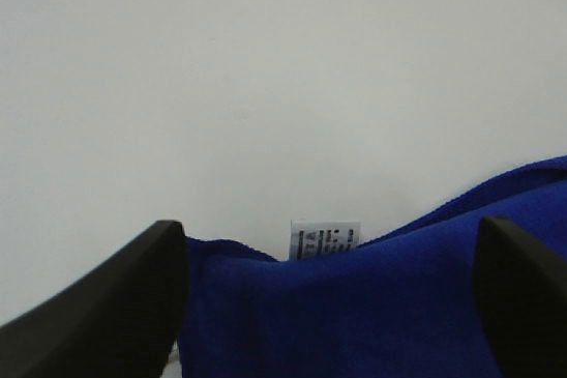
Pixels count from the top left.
Query: How far away from the fingertips is the small white printed tag?
1. 8.5 inches 2. 5.7 inches 3. 3.8 inches
Result: 3.
